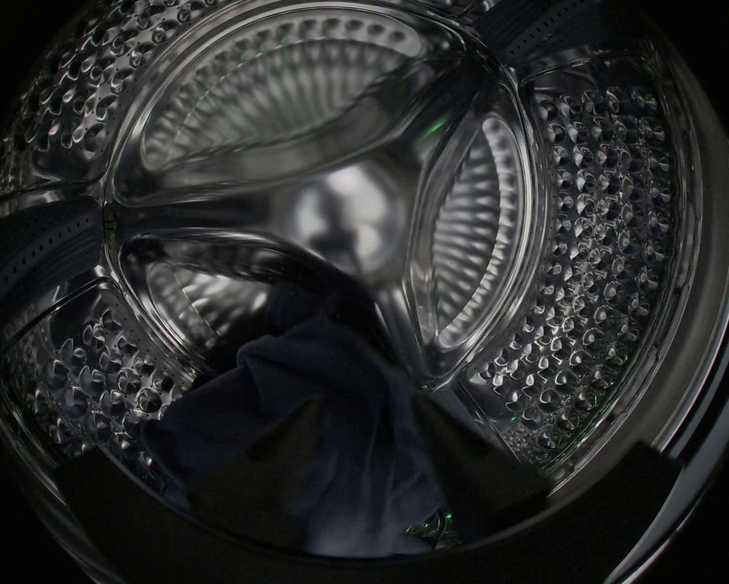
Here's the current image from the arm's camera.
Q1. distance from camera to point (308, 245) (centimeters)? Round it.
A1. The depth is 15 cm.

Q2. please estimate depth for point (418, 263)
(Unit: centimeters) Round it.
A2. Maybe 17 cm.

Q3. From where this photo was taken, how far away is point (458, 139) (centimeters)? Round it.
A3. The camera is 14 cm from point (458, 139).

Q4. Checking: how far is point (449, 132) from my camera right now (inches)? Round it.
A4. I'd estimate 5 in.

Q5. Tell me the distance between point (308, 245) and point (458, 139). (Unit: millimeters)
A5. That's roughly 164 mm.

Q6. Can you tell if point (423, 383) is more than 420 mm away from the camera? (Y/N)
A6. N

